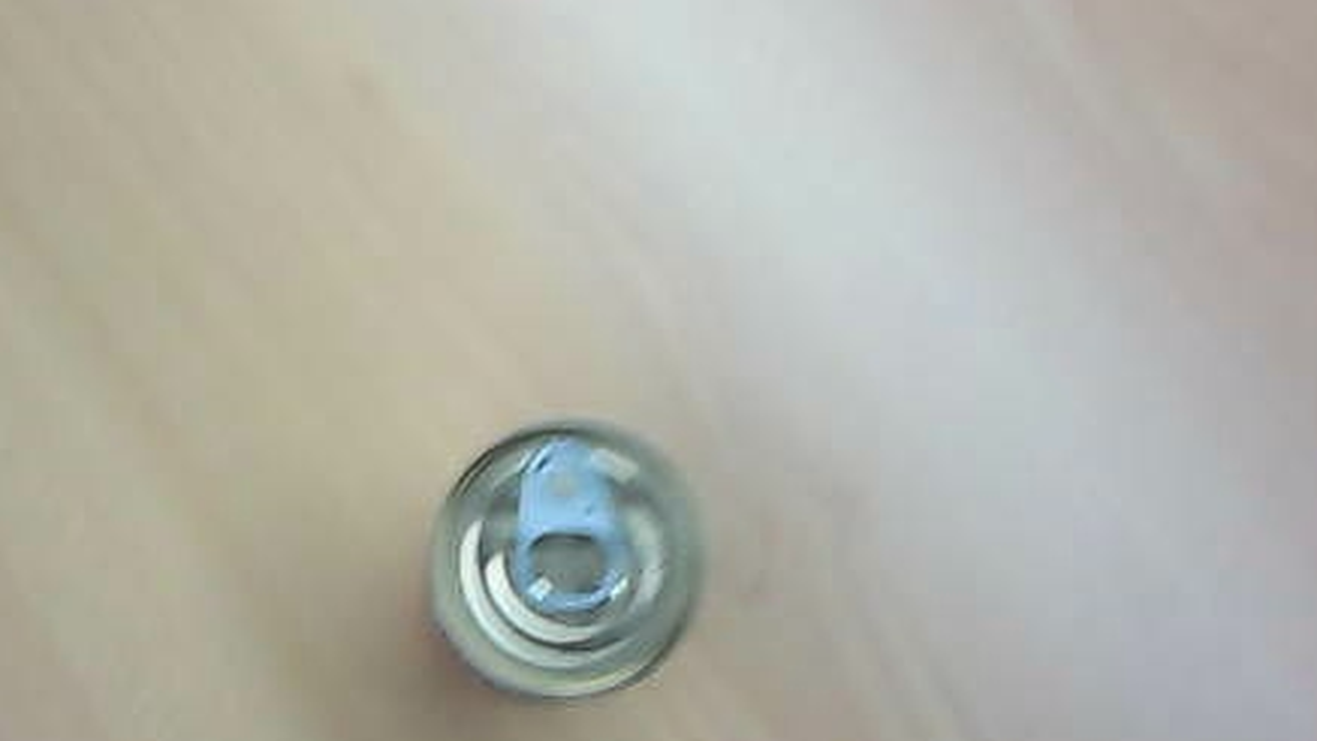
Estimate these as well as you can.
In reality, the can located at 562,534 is 5.4 cm wide.
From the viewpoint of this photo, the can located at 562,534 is 27.3 cm away.
